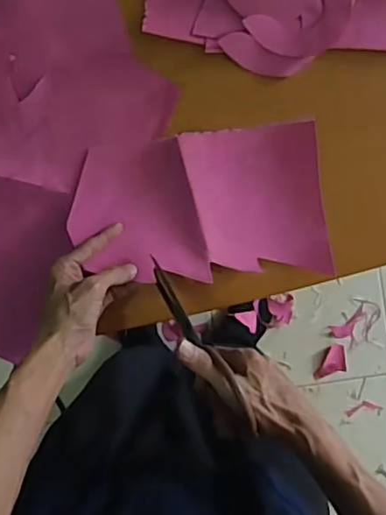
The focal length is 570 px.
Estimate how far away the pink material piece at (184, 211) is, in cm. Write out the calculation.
Opposite edges: (66, 222), (321, 197)
Physical span ≈ 28.0 cm
Apparent span = √((321 − 66)² + (222 − 197)²) = 256 px
Depth = focal length × physical span / apparent span = 570 × 28.0 / 256 = 62.3 cm
